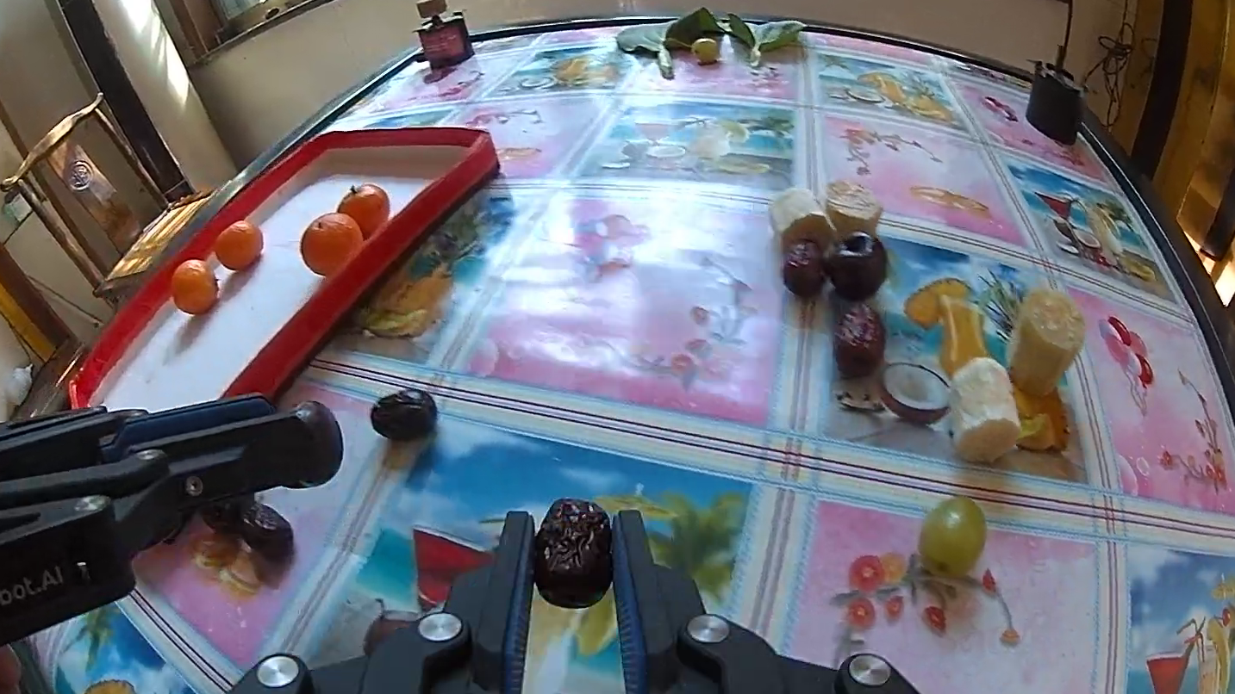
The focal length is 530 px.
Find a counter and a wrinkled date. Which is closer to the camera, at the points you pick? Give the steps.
Counter: pixel (662, 312), depth: about 21.0 cm
Wrinkled date: pixel (573, 553), depth: about 11.1 cm
Comparison: 11.1 < 21.0
Closer: wrinkled date
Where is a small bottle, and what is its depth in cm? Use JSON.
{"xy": [442, 36], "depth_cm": 47.2}
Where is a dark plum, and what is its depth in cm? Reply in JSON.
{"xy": [856, 264], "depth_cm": 18.2}
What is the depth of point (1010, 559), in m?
0.122
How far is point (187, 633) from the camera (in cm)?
15.4
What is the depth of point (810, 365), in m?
0.182
